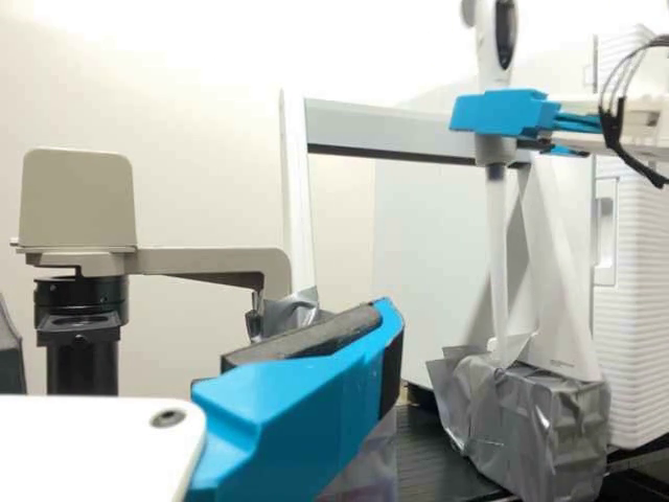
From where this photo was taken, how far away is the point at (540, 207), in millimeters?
Approx. 490 millimeters.
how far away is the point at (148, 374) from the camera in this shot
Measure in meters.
Approx. 1.005 meters.
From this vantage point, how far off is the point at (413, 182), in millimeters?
Approx. 677 millimeters.
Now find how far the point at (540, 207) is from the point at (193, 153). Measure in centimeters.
Approx. 78.1 centimeters.
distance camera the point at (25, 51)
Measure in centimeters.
Approx. 92.7 centimeters.
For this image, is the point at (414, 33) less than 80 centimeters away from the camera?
No.
